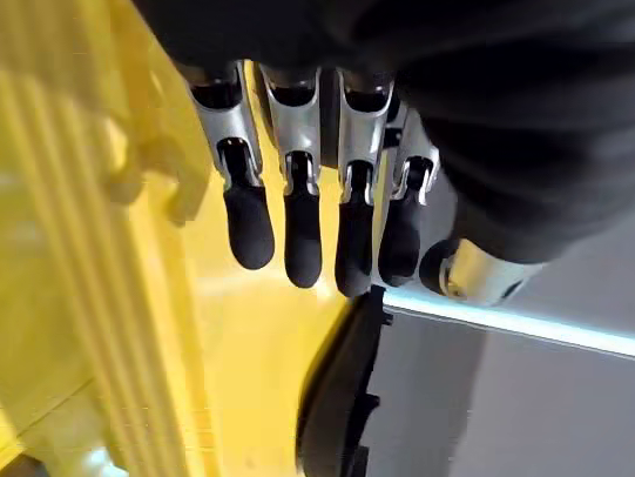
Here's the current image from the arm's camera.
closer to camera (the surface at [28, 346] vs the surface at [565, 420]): The surface at [28, 346]
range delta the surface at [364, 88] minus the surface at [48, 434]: -47 cm
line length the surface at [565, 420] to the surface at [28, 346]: 114 cm
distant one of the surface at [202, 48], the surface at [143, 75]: The surface at [143, 75]
